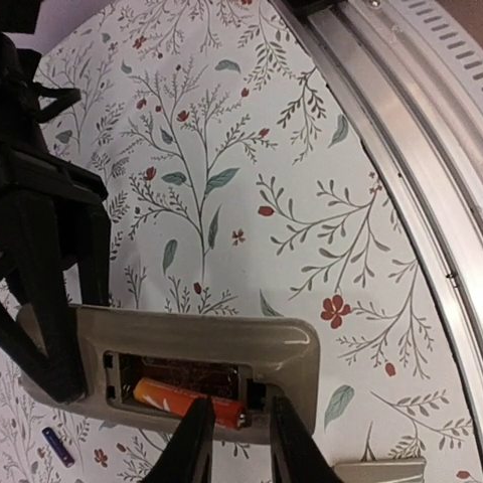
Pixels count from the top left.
Lining up with the purple battery — what's the left/right and up/down move for the gripper? Don't use digits.
left seven inches, then down seven inches
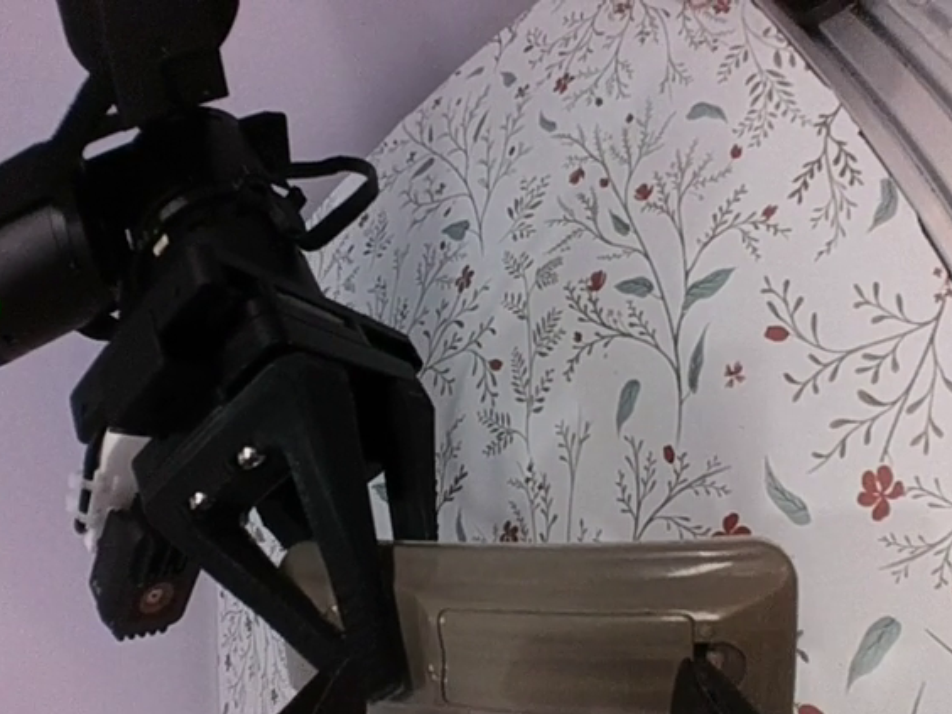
Lining up with the floral cloth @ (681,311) — what's the left/right and up/down move for the gripper? Don't use digits.
right three inches, then up one inch
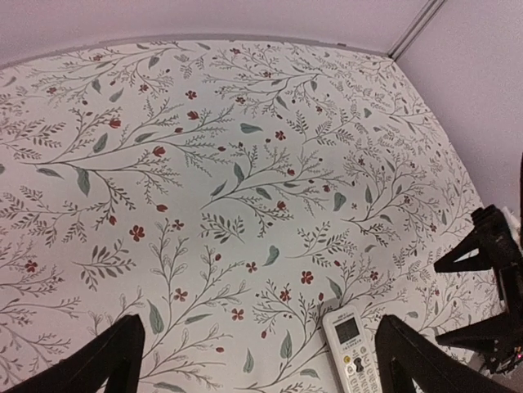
Lining up with the remote control — what's the left/right and up/down move for the gripper? Don't use digits.
right four inches, then down seven inches
